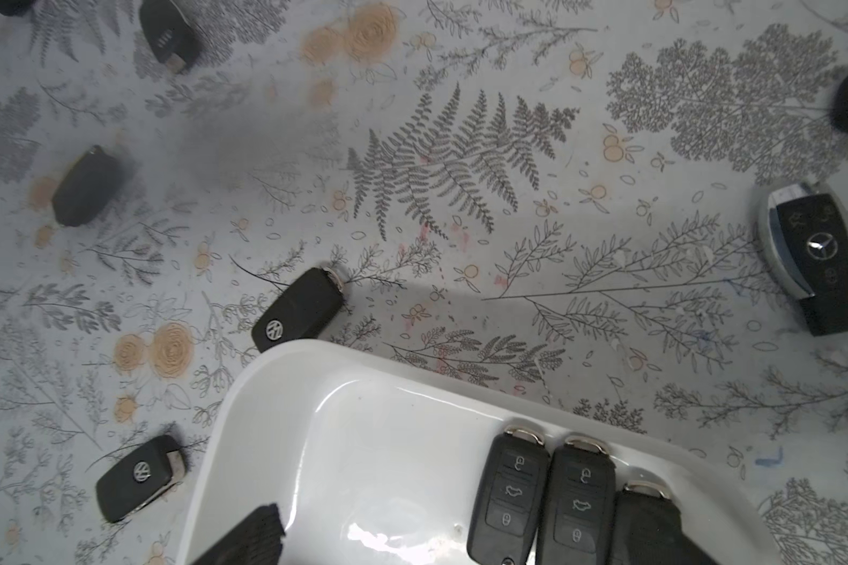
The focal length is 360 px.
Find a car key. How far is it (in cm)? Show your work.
Position in the image: (582, 474)
Edges: (542, 508), (611, 520)
Span in the image = √((611 − 542)² + (520 − 508)²) = 70 px
True span ≈ 3.3 cm
Depth = focal length × true span / span in the image = 360 × 3.3 / 70 = 17.0 cm
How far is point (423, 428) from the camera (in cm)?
21.9
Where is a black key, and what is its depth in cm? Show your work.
Position in the image: (507, 507)
Edges: (477, 492), (540, 508)
Span in the image = √((540 − 477)² + (508 − 492)²) = 65 px
True span ≈ 3.3 cm
Depth = focal length × true span / span in the image = 360 × 3.3 / 65 = 18.3 cm
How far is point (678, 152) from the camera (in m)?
0.211
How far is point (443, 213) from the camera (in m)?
0.238
